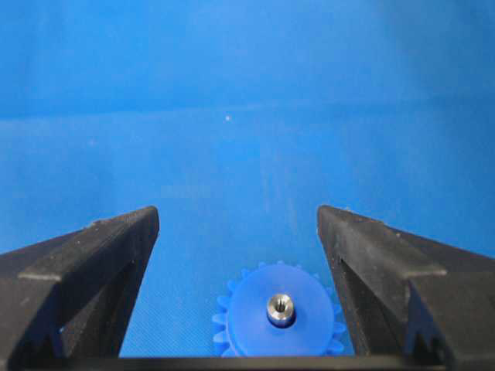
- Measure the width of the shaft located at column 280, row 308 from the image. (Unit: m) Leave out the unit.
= 0.012
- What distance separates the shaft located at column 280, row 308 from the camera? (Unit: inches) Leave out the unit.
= 8.7
